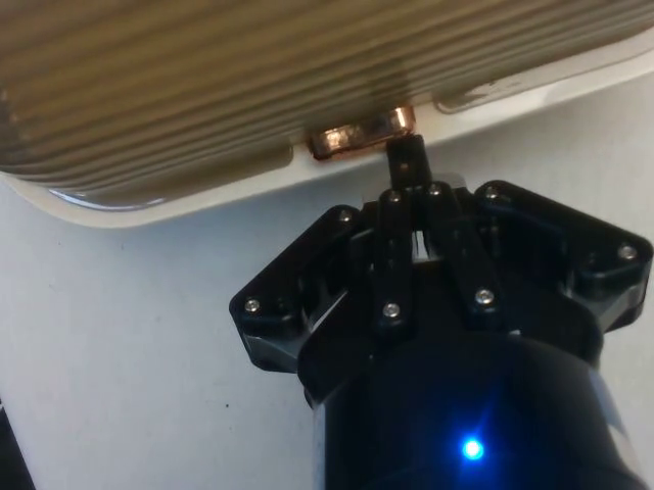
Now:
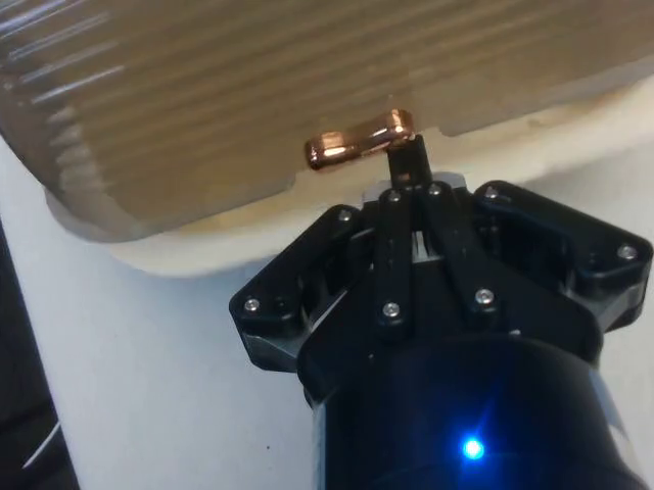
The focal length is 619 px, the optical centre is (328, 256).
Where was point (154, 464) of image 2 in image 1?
[102, 428]
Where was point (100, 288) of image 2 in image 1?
[29, 234]
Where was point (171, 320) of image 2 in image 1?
[112, 268]
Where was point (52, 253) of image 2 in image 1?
out of view
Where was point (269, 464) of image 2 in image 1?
[229, 425]
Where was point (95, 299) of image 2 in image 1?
[24, 247]
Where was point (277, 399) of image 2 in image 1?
[235, 354]
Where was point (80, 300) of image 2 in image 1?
[7, 248]
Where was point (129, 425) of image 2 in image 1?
[71, 386]
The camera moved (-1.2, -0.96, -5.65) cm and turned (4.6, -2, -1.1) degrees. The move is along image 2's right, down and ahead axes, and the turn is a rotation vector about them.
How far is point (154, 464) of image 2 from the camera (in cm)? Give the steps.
Same point in image 1: (102, 428)
Lens distortion: small
With the camera's turn undone = (102, 428) rotated by (-4.6, 2, 1.1) degrees = (117, 476)
Disparity in x = 117 − 154 = -37 px
Pixels from centre = 117 − 328 = -211 px
Depth = (focal length × move right − pixels from centre × move ahead) / disparity = (619 × (-1.2) − (-211) × (-5.65)) / (-37) = (-742.8 − 1192.15) / (-37) = -1934.95 / (-37) = 52.3 cm
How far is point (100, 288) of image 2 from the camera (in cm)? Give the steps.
Same point in image 1: (29, 234)
Lens distortion: small
With the camera's turn undone = (29, 234) rotated by (-4.6, 2, 1.1) degrees = (55, 278)
Disparity in x = 55 − 100 = -45 px
Pixels from centre = 55 − 328 = -273 px
Depth = (focal length × move right − pixels from centre × move ahead) / disparity = (619 × (-1.2) − (-273) × (-5.65)) / (-45) = (-742.8 − 1542.45) / (-45) = -2285.25 / (-45) = 50.8 cm
